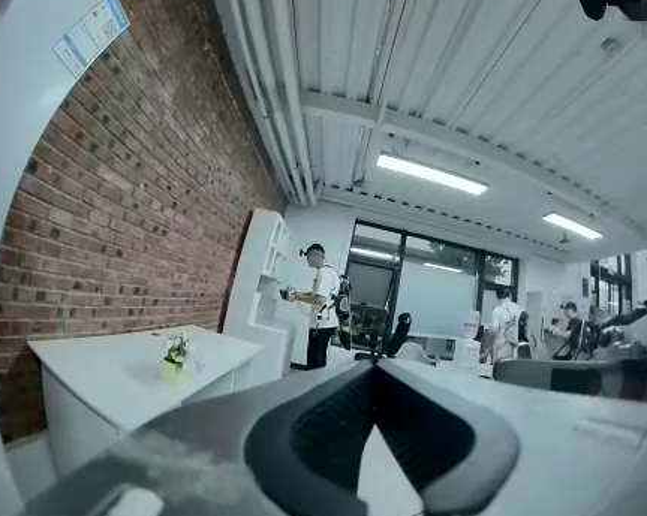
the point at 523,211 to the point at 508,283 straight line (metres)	1.6
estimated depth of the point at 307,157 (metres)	2.3
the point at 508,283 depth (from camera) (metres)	3.5
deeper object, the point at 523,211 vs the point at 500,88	point at 523,211
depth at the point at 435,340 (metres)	3.5
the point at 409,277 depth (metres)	3.7
